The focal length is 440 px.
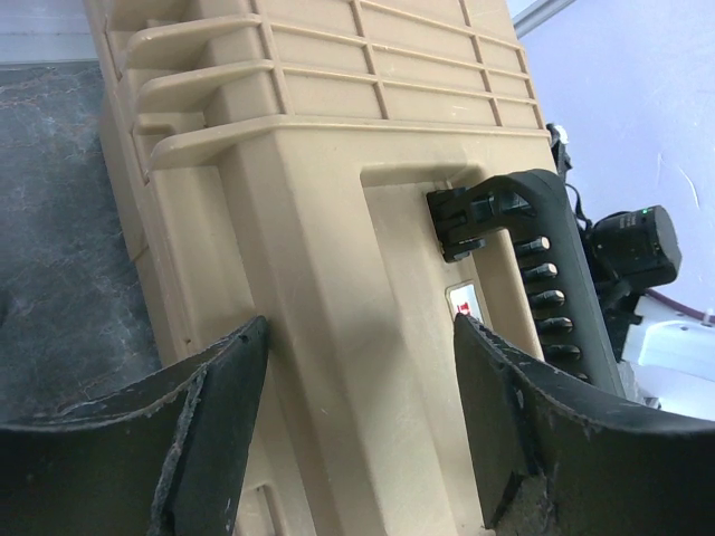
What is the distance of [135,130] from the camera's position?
0.145m

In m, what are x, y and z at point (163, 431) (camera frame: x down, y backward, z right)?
(0.027, -0.072, -0.033)

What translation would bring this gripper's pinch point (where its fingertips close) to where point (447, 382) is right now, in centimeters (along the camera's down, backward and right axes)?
(3.0, -4.3, 3.8)

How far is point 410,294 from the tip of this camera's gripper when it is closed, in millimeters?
45

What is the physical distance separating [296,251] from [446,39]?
0.467 feet

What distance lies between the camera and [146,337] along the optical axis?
301 mm

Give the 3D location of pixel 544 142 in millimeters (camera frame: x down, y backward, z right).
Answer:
(-76, -261, 108)

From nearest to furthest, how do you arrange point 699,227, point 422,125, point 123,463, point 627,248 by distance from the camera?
1. point 123,463
2. point 422,125
3. point 627,248
4. point 699,227

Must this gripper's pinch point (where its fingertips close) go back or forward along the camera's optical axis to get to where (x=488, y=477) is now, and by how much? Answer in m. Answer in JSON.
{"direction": "back", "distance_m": 0.043}

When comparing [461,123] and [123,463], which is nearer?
[123,463]

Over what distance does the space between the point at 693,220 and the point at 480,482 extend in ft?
2.439

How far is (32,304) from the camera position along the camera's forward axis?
0.866 feet

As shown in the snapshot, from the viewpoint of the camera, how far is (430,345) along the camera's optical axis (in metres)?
0.189

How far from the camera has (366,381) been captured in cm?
14.3

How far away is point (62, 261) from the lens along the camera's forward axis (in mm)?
278

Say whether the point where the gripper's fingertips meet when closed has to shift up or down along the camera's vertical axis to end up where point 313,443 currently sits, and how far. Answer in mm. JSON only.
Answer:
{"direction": "down", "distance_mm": 36}

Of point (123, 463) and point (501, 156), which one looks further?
point (501, 156)

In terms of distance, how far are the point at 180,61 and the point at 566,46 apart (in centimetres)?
73.6

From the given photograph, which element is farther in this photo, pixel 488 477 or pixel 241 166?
pixel 241 166

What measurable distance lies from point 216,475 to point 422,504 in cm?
7.9

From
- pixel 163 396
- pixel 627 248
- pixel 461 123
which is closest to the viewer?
pixel 163 396

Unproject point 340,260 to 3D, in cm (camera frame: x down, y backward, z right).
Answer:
(-0.3, -14.5, -0.8)

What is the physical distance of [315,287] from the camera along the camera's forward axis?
0.138 meters

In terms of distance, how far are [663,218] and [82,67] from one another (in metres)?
0.487

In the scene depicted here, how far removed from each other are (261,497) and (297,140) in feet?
0.385

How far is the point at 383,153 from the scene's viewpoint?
167mm

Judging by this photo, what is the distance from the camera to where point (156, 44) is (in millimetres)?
137
